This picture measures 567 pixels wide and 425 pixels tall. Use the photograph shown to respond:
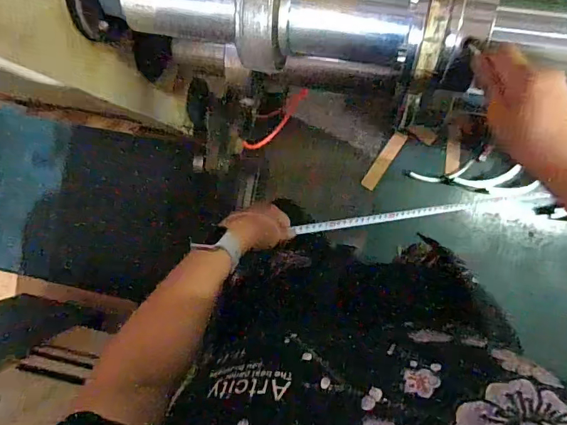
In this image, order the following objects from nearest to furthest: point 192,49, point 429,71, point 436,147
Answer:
point 429,71, point 192,49, point 436,147

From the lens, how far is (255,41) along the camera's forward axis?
433 mm

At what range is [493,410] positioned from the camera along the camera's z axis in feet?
0.73

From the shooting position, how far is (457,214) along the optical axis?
4.396ft

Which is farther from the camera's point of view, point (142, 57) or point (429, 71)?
point (142, 57)

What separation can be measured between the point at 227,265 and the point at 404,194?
963mm

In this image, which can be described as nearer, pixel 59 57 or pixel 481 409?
pixel 481 409

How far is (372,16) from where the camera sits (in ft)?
1.40

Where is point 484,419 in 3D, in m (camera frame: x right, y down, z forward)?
(0.099, 0.102, 0.220)

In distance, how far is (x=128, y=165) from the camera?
85.4 cm

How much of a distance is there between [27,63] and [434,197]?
1153 millimetres

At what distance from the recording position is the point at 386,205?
1.36m

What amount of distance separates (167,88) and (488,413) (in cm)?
64.8

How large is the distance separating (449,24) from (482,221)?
1053 mm

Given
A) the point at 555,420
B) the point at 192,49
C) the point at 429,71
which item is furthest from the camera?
the point at 192,49

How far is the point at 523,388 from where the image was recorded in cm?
23.3

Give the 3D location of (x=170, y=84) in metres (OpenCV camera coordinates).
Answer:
(-0.185, -0.208, 0.718)

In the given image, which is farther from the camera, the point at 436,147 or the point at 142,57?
the point at 436,147

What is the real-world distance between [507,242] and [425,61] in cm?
107.0

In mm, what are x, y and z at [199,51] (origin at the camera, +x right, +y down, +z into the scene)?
(-112, -215, 589)

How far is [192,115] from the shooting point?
0.84 metres

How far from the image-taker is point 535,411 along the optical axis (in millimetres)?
223

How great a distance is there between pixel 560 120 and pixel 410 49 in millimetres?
138
